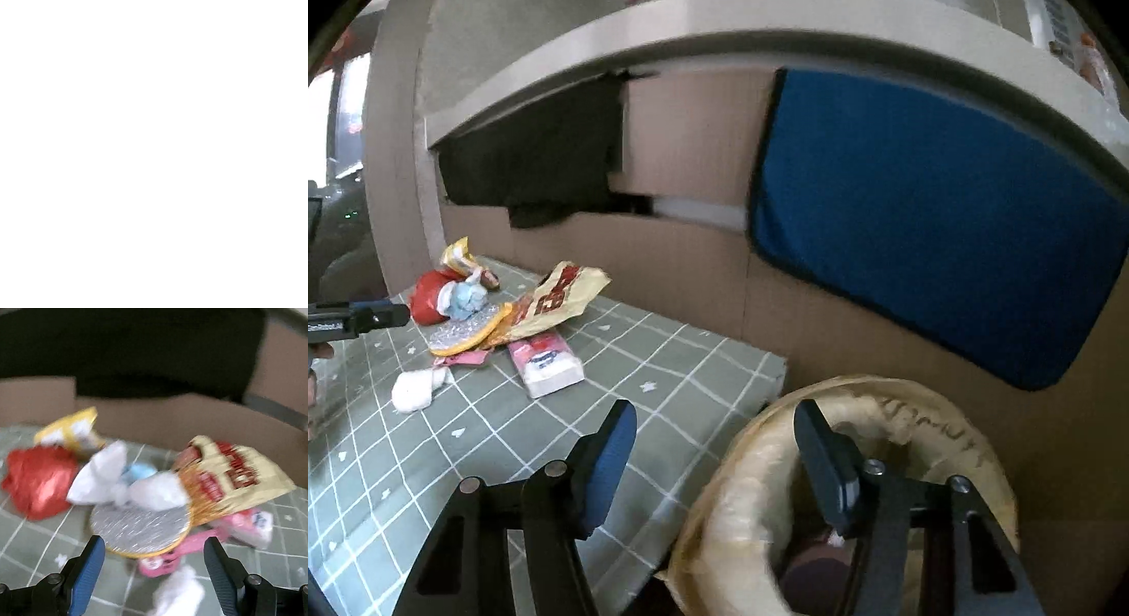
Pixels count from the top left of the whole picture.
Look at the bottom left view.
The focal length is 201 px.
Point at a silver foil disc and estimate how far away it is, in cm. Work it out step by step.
Pixel: (139, 526)
Endpoints: (91, 530), (189, 530)
Size in the image = 189 - 91 = 98 px
Real size: about 9.6 cm
Depth = focal length * real size / size in the image = 201 * 9.6 / 98 = 19.7 cm
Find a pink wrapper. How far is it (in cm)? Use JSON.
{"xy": [169, 555], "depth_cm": 18.2}
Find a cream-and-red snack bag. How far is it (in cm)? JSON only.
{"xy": [234, 480], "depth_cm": 23.0}
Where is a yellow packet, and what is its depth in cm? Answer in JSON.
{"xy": [71, 428], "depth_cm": 20.0}
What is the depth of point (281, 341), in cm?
19.1
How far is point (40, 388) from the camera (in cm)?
31.8
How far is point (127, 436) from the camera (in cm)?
35.5
